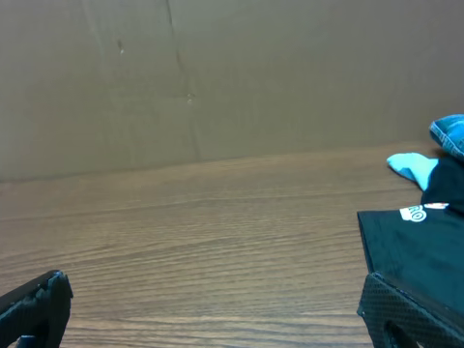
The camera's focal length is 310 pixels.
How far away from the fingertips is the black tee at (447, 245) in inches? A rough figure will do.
14 in
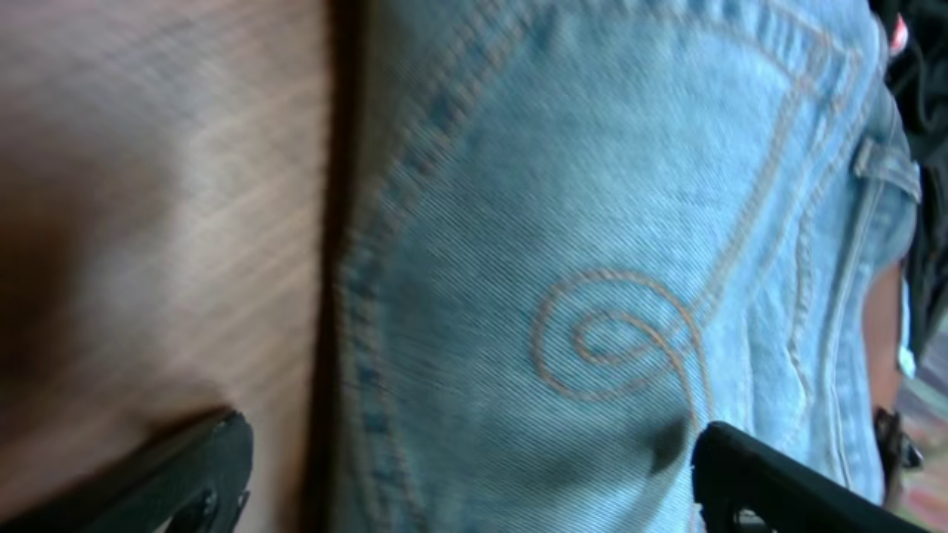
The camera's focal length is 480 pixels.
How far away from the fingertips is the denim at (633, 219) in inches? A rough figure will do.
2 in
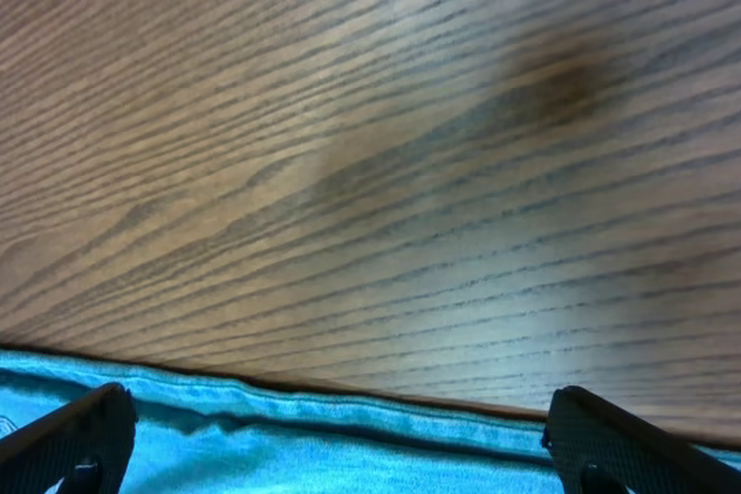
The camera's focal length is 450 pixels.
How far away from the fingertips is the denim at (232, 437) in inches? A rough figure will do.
6 in
